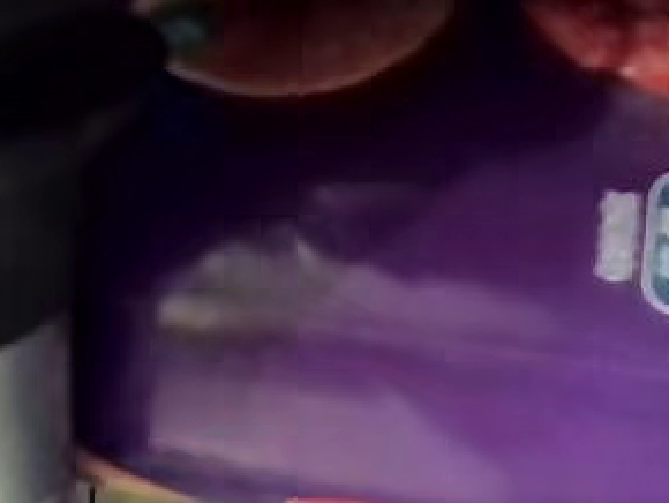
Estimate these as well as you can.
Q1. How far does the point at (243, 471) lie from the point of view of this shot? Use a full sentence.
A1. From the look of it, the point at (243, 471) is 8 centimeters from the camera.

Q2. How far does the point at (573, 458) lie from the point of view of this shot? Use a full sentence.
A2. From the look of it, the point at (573, 458) is 7 centimeters from the camera.

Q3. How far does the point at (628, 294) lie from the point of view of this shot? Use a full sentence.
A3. From the look of it, the point at (628, 294) is 7 centimeters from the camera.

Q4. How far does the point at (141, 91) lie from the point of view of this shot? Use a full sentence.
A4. From the look of it, the point at (141, 91) is 6 centimeters from the camera.

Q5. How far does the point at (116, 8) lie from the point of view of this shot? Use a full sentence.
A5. From the look of it, the point at (116, 8) is 6 centimeters from the camera.

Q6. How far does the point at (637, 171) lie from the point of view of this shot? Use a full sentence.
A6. From the look of it, the point at (637, 171) is 7 centimeters from the camera.

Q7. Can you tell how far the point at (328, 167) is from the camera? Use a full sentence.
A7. From the viewpoint of this photo, the point at (328, 167) is 8 centimeters away.

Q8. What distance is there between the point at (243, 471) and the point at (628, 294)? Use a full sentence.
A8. The straight-line distance between the point at (243, 471) and the point at (628, 294) is 4 centimeters.

